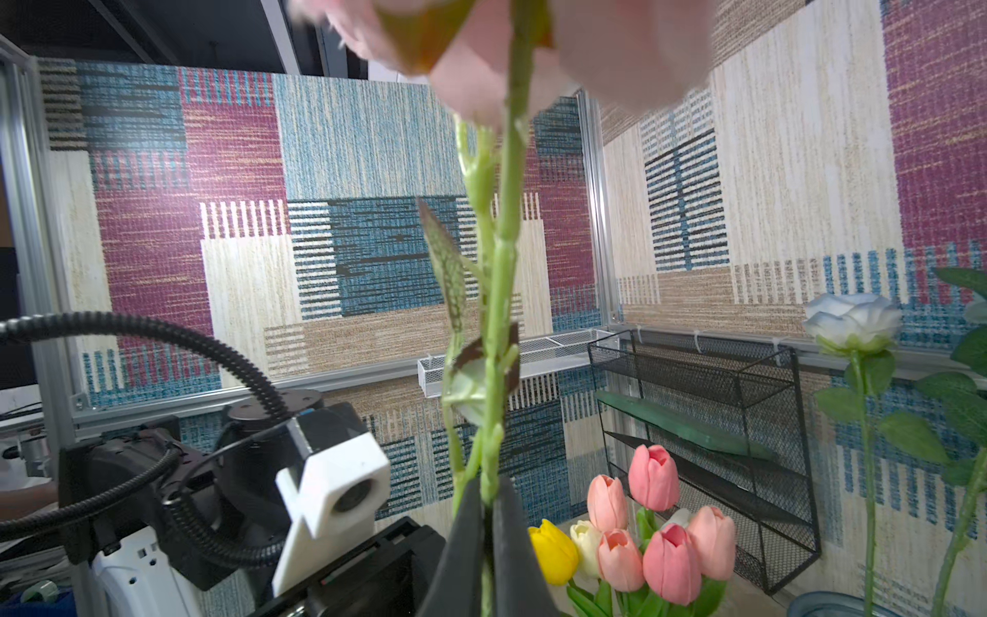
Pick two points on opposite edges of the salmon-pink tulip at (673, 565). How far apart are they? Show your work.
Physical span ≈ 3.8 cm
Edges: (644, 576), (697, 558)
Span in pixels = √((697 − 644)² + (576 − 558)²) = 56 px
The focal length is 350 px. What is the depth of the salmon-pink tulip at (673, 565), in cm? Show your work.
Distance from the camera = focal length × physical span ÷ span in pixels = 350 × 3.8 ÷ 56 = 23.8 cm
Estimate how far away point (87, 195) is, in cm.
55.8
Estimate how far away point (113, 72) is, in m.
0.57
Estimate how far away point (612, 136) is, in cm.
81.1
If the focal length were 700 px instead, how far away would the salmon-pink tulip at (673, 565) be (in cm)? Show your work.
Distance from the camera = focal length × physical span ÷ span in pixels = 700 × 3.8 ÷ 56 = 47.5 cm
